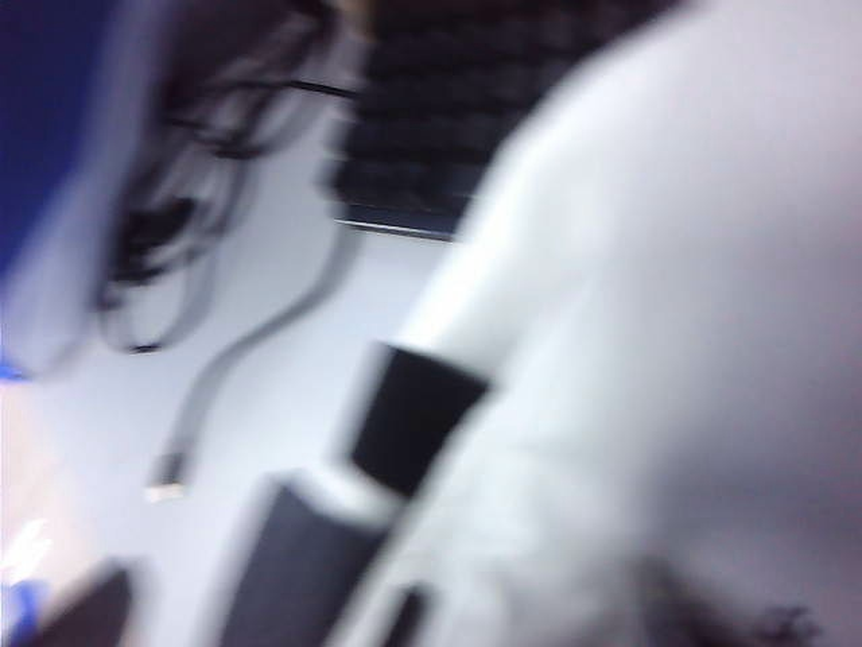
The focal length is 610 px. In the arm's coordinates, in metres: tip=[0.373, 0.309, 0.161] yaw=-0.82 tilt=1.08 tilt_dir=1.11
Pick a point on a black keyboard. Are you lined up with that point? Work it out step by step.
Black keyboard: pixel (455, 68)
Where the gripper would land if it went straight down: (642, 587)
Error right in the image: about -0.040 m
Error up in the image: about 0.199 m
Image right, in the arm's axes = (cos(yaw), sin(yaw)) = (cos(-0.82), sin(-0.82)) = (0.682, -0.731)
Image up, in the arm's axes = (-sin(yaw), cos(yaw)) = (0.731, 0.682)
Move = error right * image right + error up * image up = -0.040 * (0.682, -0.731) + 0.199 * (0.731, 0.682) = (0.118, 0.165) m
Goal = tip + move = (0.373, 0.309) + (0.118, 0.165) = (0.491, 0.474) m
Distance to move = sqrt(0.118^2 + 0.165^2) = 0.203 m
Lined up (within 0.02 m)? 0.203 >= 0.02, so no
